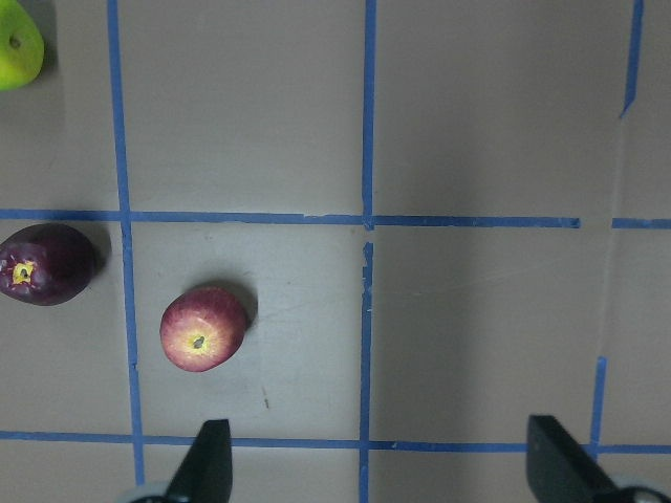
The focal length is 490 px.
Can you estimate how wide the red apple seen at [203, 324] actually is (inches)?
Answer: 3.2 in
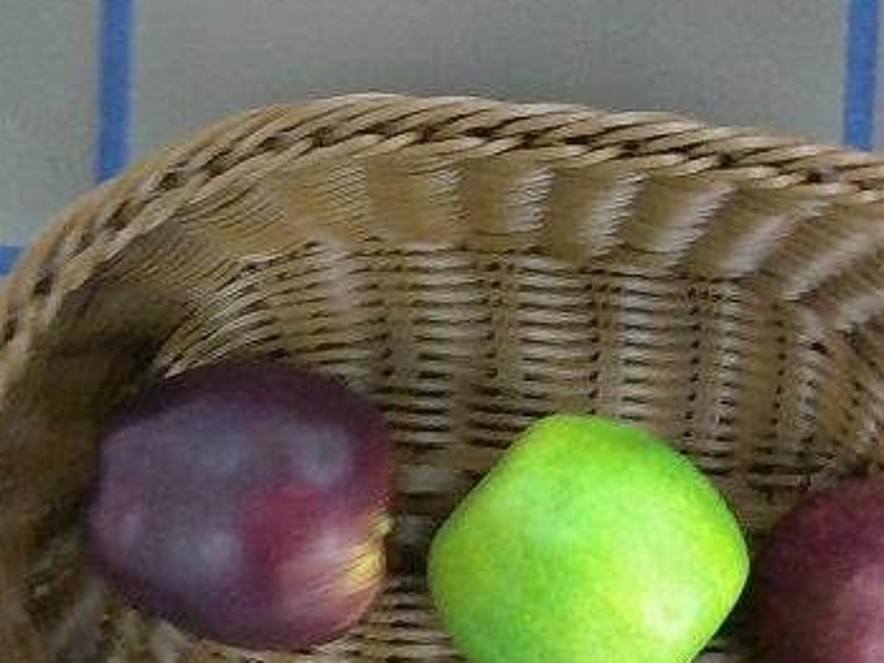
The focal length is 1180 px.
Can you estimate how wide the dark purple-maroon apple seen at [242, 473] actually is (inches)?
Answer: 3.0 in
